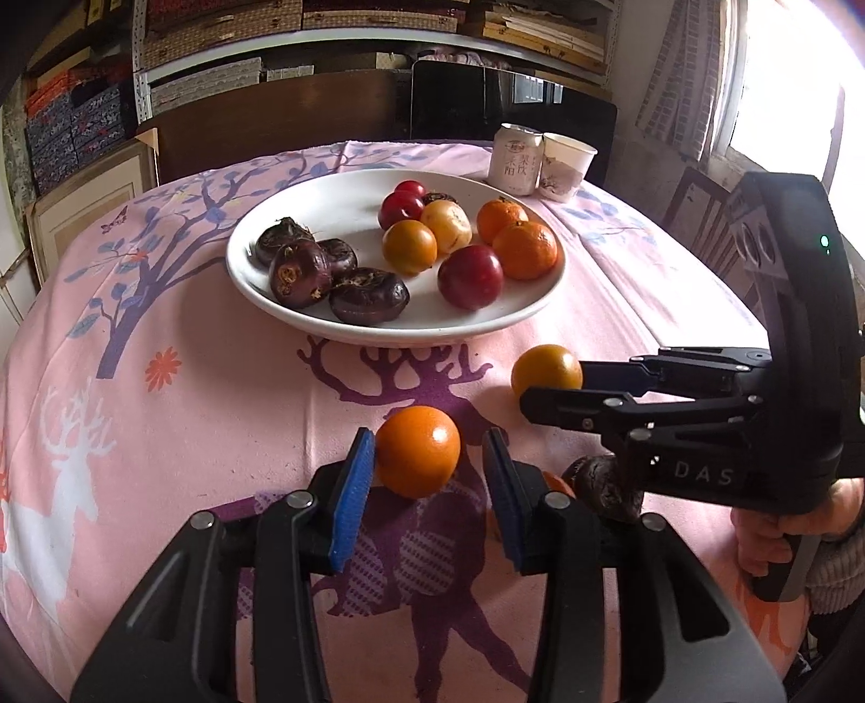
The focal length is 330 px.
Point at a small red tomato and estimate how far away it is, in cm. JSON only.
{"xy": [470, 274], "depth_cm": 18.4}
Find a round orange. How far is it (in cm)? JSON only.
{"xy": [419, 440], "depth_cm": 12.2}
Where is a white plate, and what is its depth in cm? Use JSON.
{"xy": [340, 206], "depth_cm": 29.2}
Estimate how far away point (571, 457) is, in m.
0.157
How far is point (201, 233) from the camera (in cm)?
27.1
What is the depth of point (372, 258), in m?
0.244
